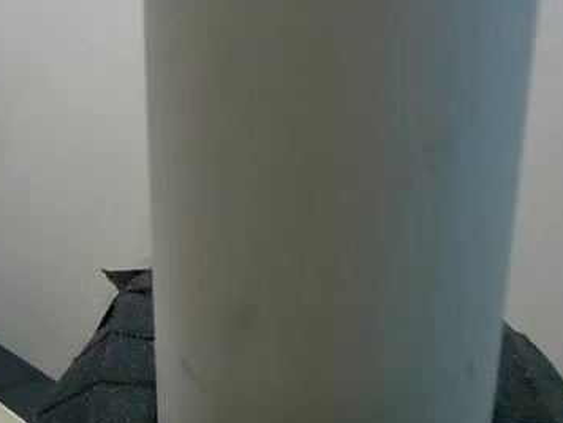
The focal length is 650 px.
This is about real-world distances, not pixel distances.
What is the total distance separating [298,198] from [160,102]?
16mm

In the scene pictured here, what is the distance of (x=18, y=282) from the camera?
81.3 centimetres

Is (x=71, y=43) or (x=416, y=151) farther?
(x=71, y=43)

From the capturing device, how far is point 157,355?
0.061 metres

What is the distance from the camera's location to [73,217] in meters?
0.808

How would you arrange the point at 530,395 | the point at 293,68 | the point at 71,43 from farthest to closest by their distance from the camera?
the point at 71,43
the point at 530,395
the point at 293,68

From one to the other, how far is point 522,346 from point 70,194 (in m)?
0.787

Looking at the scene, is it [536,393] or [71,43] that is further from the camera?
[71,43]

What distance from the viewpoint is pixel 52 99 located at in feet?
2.657

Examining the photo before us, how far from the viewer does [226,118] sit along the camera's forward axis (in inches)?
2.14

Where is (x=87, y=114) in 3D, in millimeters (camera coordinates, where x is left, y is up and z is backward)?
(249, 123, -806)

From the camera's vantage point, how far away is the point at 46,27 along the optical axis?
81.1 cm

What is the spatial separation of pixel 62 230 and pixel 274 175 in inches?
31.75

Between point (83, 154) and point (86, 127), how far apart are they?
35mm

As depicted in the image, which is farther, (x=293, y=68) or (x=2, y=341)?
(x=2, y=341)

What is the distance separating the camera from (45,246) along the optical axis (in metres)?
0.811

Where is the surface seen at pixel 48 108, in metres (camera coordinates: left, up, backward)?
(0.303, 0.133, -0.811)

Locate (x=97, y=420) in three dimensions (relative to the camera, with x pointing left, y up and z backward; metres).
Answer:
(0.019, -0.021, -0.064)

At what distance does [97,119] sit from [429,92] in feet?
2.620

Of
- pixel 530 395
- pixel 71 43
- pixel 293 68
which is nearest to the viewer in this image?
pixel 293 68

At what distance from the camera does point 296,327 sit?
56 millimetres

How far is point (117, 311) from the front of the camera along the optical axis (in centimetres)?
8.6
